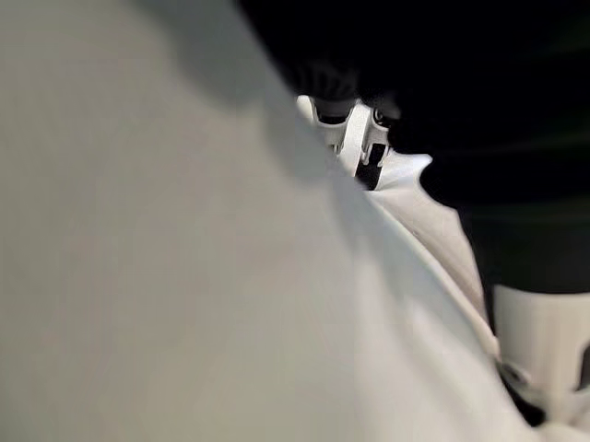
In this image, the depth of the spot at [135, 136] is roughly 0.071 m.
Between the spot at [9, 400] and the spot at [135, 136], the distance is 0.067 m.
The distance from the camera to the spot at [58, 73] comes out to 0.078 m.
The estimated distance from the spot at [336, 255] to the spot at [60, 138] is 0.075 m.
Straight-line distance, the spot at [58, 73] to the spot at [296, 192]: 0.072 m.
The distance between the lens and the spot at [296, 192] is 0.085 m.
